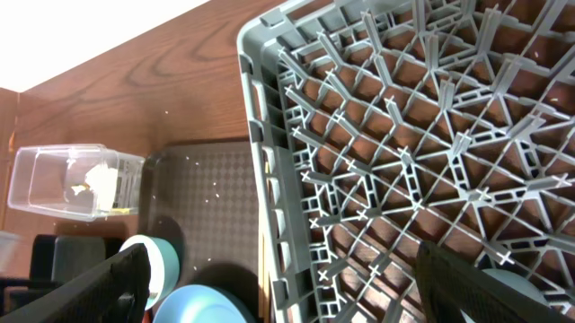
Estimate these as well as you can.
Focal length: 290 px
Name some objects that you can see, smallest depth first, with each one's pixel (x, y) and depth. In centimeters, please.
1. gray plastic dish rack: [376, 128]; 37.9 cm
2. dark gray mat: [201, 199]; 50.1 cm
3. clear plastic container: [83, 182]; 59.6 cm

